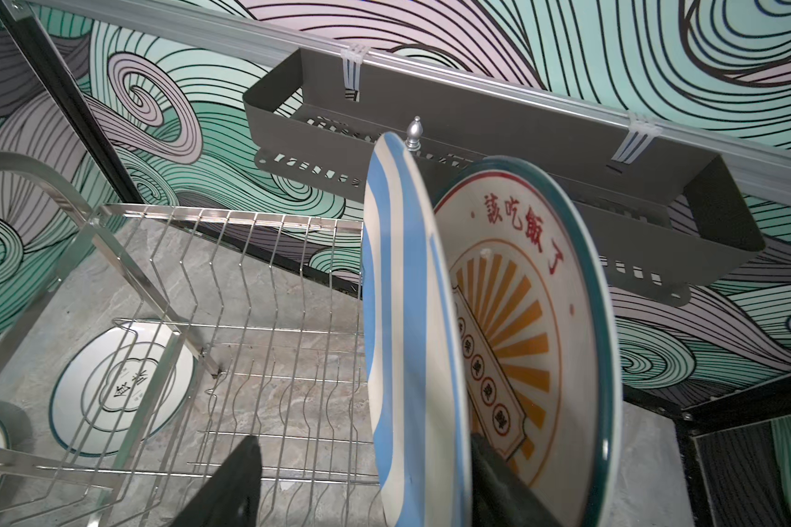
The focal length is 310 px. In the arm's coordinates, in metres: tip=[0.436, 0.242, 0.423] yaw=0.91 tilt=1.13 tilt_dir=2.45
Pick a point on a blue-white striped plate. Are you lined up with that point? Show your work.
Blue-white striped plate: pixel (431, 445)
Spot straight below the gripper: (336, 515)
Error right in the image ~ 0.020 m
Error up in the image ~ -0.001 m
Image right, in the arm's axes = (cos(yaw), sin(yaw)) = (cos(0.91), sin(0.91)) = (0.614, 0.790)
Image up, in the arm's axes = (-sin(yaw), cos(yaw)) = (-0.790, 0.614)
Move = error right * image right + error up * image up = 0.020 * (0.614, 0.790) + (-0.001) * (-0.790, 0.614) = (0.013, 0.015) m
New position = tip + move = (0.436, 0.242) + (0.013, 0.015) = (0.449, 0.257) m
Length of the move = sqrt(0.013**2 + 0.015**2) = 0.01985 m
Lined up (within 0.02 m)? 0.01985 < 0.02, so yes
